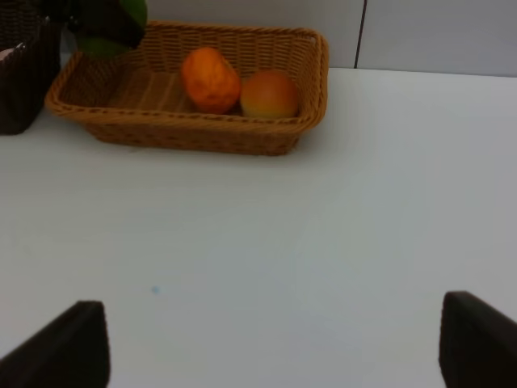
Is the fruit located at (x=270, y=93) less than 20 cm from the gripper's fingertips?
No

